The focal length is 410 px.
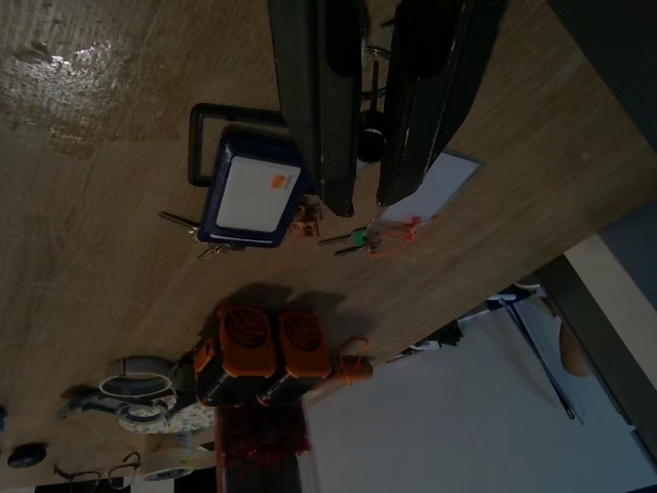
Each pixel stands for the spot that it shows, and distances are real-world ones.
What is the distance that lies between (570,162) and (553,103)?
0.09m

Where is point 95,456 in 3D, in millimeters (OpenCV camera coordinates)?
(-486, 425, 846)

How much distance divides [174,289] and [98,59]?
0.24 meters

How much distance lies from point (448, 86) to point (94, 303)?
1.378 feet

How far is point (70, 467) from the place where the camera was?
87.8 centimetres

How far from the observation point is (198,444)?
2.567ft

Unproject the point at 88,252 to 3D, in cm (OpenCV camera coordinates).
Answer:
(-19.9, -0.2, 33.6)

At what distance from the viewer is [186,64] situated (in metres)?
0.23

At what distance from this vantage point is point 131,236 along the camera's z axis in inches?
13.07

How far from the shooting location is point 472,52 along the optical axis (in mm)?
65

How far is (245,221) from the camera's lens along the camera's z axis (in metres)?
0.33

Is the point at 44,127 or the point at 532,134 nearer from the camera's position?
the point at 44,127

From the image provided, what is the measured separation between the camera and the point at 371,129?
86 mm

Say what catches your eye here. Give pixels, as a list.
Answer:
- key ring (369, 142)

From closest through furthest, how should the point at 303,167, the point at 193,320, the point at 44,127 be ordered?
the point at 44,127 → the point at 303,167 → the point at 193,320

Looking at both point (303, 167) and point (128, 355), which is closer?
point (303, 167)

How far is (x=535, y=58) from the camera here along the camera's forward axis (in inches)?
10.82

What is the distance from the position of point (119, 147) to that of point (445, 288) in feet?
1.38
